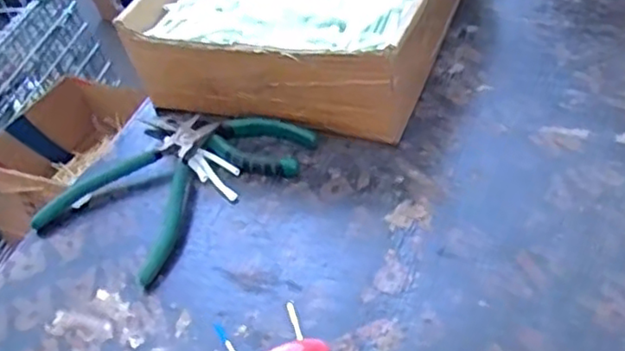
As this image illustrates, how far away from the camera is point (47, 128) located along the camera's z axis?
117.8 cm

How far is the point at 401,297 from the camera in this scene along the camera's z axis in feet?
1.381

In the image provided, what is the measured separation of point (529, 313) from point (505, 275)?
3.1 centimetres

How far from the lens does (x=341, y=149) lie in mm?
527

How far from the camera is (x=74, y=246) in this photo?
0.501m

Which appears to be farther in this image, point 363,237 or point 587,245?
point 363,237

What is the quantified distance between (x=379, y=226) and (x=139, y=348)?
177 mm

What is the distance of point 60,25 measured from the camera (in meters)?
1.282

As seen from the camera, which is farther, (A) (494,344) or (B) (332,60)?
(B) (332,60)

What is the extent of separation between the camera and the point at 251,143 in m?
0.555

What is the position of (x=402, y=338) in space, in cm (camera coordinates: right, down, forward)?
(5.5, 9.9, 40.0)

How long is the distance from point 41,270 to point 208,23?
23.0 cm

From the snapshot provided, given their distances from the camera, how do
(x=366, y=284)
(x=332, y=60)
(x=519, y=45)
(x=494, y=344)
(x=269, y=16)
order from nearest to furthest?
(x=494, y=344)
(x=366, y=284)
(x=332, y=60)
(x=269, y=16)
(x=519, y=45)

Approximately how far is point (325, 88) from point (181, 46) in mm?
119

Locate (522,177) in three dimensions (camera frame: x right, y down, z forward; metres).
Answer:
(0.155, 0.002, 0.475)

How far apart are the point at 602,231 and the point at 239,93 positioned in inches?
11.73

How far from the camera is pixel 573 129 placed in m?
0.504

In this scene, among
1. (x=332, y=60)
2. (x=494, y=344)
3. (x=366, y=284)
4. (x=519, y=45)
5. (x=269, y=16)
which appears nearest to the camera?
(x=494, y=344)

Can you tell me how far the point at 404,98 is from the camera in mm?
516

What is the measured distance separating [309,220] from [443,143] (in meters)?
0.126

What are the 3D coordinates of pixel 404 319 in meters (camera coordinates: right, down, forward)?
(0.058, 0.090, 0.410)

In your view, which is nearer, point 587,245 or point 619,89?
point 587,245

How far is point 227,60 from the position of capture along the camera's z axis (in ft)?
1.701
